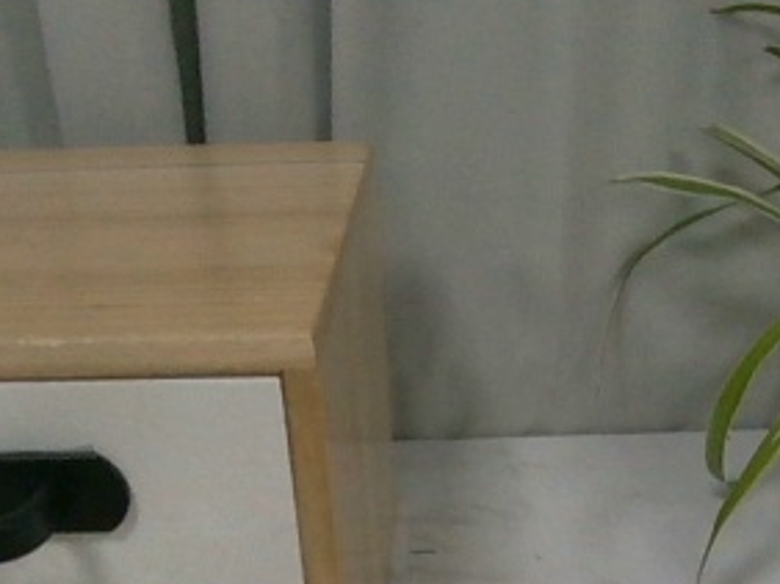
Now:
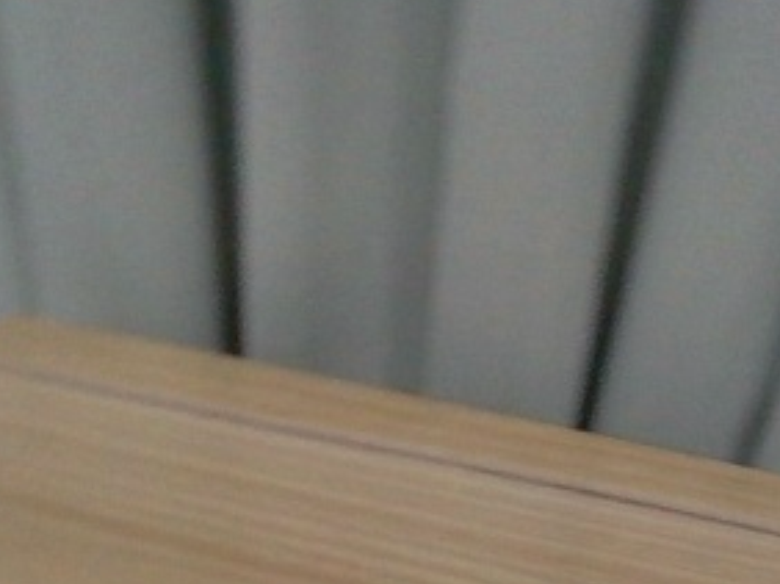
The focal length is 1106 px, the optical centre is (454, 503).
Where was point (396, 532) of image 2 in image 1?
[40, 197]
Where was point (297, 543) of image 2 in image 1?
out of view
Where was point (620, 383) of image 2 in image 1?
[211, 112]
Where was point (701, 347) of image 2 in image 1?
[260, 67]
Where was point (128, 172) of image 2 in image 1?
out of view
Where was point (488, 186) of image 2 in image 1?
out of view
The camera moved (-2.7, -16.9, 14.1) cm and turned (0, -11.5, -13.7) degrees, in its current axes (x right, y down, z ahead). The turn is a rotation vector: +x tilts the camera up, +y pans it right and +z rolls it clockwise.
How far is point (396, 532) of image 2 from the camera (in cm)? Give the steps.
In image 1: (40, 197)
Lens distortion: small
Corrected for the turn = (40, 197) rotated by (0, 11.5, 13.7) degrees = (355, 151)
Shift in y = 151 − 532 = -381 px
Pixels from centre = 151 − 503 = -352 px
Depth = (focal length × move down − pixels from centre × move ahead) ÷ shift = (1106 × (-16.9) − (-352) × 14.1) ÷ (-381) = (-18691.4 − (-4963.2)) ÷ (-381) = -13728.2 ÷ (-381) = 36.0 cm
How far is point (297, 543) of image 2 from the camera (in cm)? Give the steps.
In image 1: out of view, so can't triangulate
Depth by eye ≈ 34.8 cm
